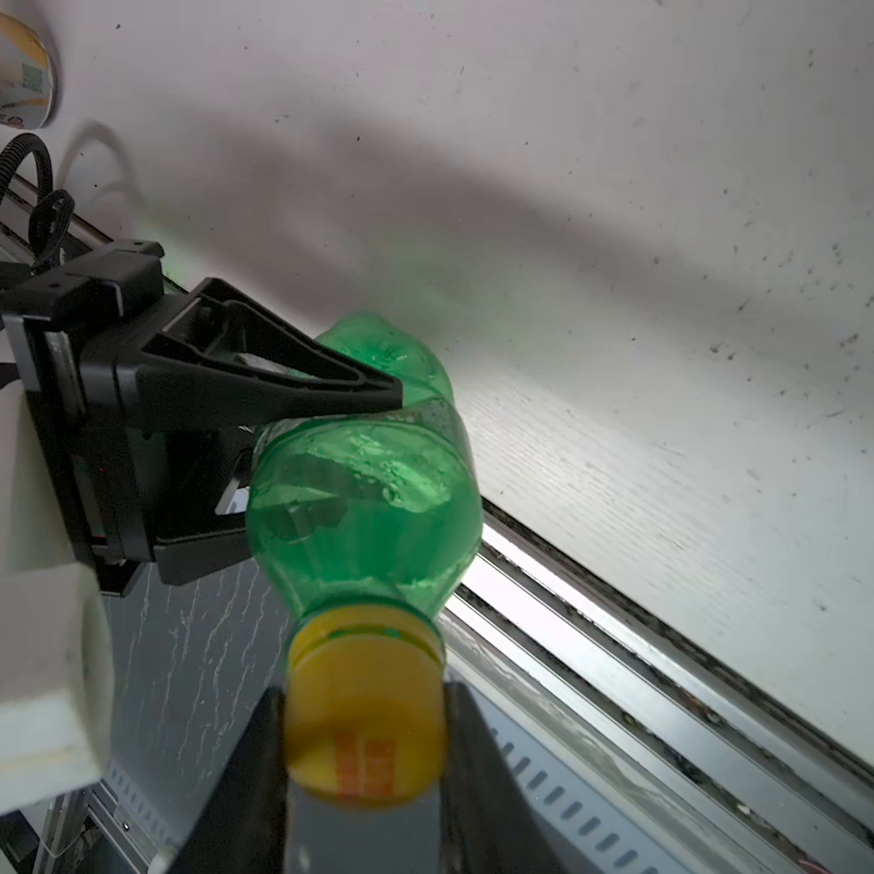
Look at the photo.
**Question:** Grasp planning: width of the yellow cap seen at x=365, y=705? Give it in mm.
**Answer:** 27 millimetres.

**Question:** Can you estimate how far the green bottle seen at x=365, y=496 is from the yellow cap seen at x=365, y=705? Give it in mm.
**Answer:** 48 millimetres.

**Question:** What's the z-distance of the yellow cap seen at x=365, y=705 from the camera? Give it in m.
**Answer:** 0.081 metres.

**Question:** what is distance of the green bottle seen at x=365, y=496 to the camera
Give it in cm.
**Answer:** 12.1 centimetres.

